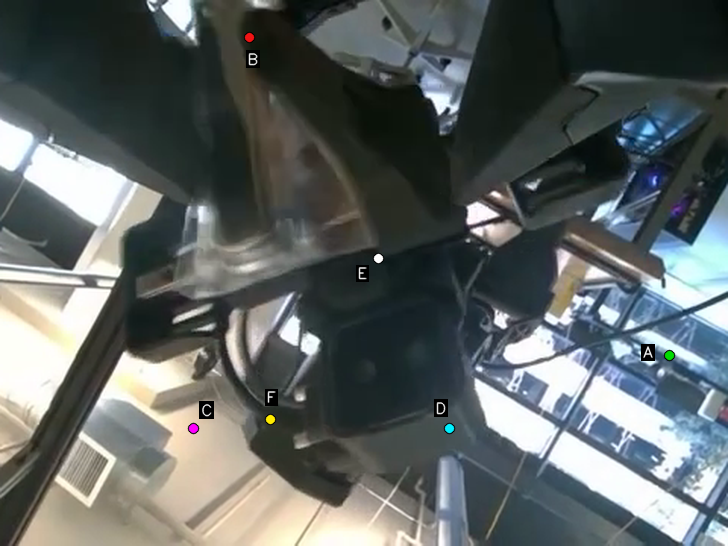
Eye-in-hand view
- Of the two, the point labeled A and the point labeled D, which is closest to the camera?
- the point labeled D
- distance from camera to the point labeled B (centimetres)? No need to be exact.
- about 10 centimeters
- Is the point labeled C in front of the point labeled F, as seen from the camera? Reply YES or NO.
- NO
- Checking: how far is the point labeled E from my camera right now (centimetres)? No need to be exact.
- about 18 centimeters
